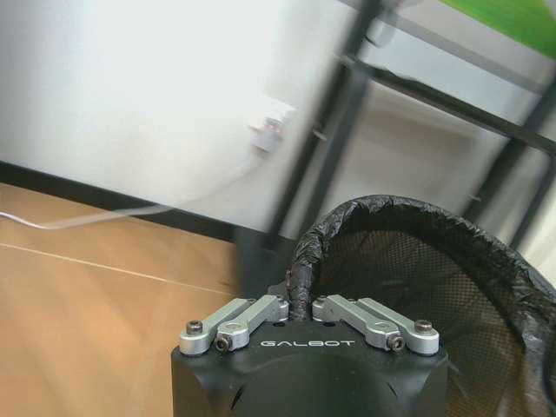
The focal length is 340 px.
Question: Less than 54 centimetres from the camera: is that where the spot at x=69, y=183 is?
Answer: No

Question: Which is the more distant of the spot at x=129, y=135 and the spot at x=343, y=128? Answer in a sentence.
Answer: My answer is the spot at x=129, y=135.

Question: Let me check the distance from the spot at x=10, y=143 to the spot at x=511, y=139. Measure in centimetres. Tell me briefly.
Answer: Just about 127.5 centimetres.

